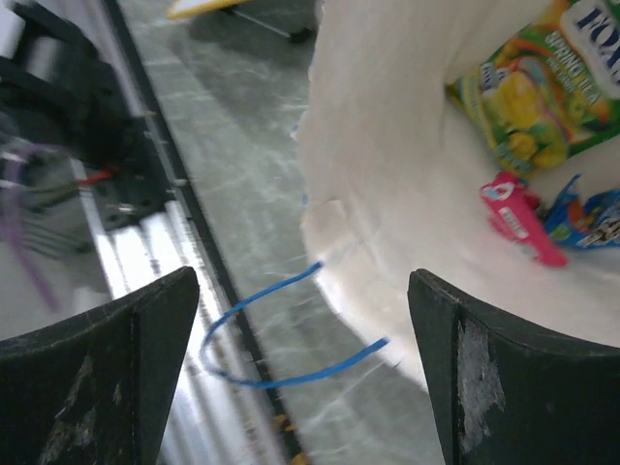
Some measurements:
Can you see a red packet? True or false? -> True.
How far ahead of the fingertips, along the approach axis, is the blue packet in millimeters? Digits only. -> 133
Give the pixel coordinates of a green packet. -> (531, 97)
